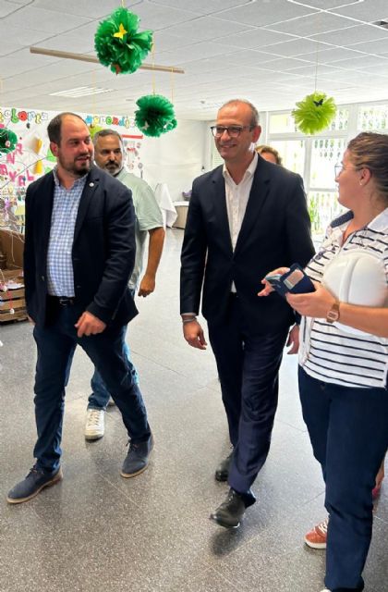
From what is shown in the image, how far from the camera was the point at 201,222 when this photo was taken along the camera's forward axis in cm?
221

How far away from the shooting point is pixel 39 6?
4172 millimetres

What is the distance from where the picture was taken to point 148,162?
1377cm

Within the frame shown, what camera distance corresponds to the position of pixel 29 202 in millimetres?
2217

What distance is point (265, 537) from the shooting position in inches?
81.1

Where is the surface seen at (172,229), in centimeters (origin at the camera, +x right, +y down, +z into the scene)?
(-56, -169, 1307)

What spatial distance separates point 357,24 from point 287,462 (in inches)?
158

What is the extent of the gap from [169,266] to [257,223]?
6083mm

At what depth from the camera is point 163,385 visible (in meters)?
3.56

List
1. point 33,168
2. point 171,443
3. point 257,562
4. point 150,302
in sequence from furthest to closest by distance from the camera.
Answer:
point 33,168 > point 150,302 > point 171,443 > point 257,562

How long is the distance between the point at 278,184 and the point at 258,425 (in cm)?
98

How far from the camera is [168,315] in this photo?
5.38 meters

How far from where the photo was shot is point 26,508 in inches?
88.0

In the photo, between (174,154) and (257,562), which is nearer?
(257,562)

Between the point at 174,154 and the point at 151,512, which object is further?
the point at 174,154

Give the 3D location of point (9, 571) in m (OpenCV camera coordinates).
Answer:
(-0.68, 1.01, 1.88)

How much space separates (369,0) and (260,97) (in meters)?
5.71

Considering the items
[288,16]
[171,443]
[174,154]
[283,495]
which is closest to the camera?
[283,495]

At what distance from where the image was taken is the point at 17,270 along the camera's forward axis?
219 inches

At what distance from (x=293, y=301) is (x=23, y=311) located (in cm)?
408

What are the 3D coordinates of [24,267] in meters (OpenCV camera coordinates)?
(-0.77, -0.13, 2.33)

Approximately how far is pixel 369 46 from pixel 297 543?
5194mm

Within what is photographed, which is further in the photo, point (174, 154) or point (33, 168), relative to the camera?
point (174, 154)
